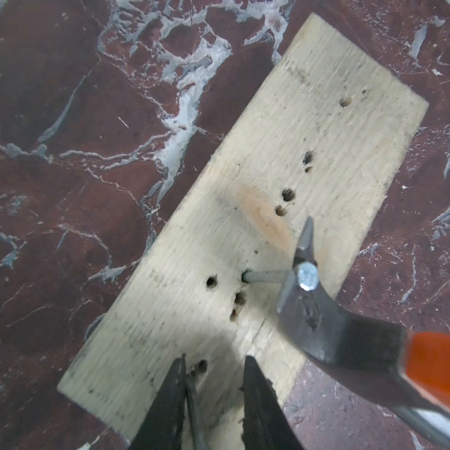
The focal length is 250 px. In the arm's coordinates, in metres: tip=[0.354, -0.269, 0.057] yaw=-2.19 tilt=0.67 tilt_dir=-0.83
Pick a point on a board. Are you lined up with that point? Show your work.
Board: pixel (302, 128)
Where the gripper would land if lowered vertically: (211, 361)
Gap right in the image ~ 0.045 m
Gap up in the image ~ 0.097 m
Image right, in the arm's axes = (cos(yaw), sin(yaw)) = (cos(-2.19), sin(-2.19)) = (-0.580, -0.814)
Image up, in the arm's axes = (-sin(yaw), cos(yaw)) = (0.814, -0.580)
Move = gap right * image right + gap up * image up = 0.045 * (-0.580, -0.814) + 0.097 * (0.814, -0.580) = (0.053, -0.093) m
Goal = tip + move = (0.354, -0.269) + (0.053, -0.093) = (0.407, -0.362) m
Length of the move = sqrt(0.053**2 + (-0.093)**2) = 0.107 m
Lined up (within 0.02 m)? 0.107 >= 0.02, so no
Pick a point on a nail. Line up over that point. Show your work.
Nail: pixel (267, 276)
Where the gripper would land if lowered vertically: (211, 361)
Gap right in the image ~ 0.023 m
Gap up in the image ~ 0.031 m
Image right, in the arm's axes = (cos(yaw), sin(yaw)) = (cos(-2.19), sin(-2.19)) = (-0.580, -0.814)
Image up, in the arm's axes = (-sin(yaw), cos(yaw)) = (0.814, -0.580)
Move = gap right * image right + gap up * image up = 0.023 * (-0.580, -0.814) + 0.031 * (0.814, -0.580) = (0.012, -0.037) m
Goal = tip + move = (0.354, -0.269) + (0.012, -0.037) = (0.366, -0.306) m
Length of the move = sqrt(0.012**2 + (-0.037)**2) = 0.039 m
Lined up before moving (within 0.02 m)? 0.039 >= 0.02, so no
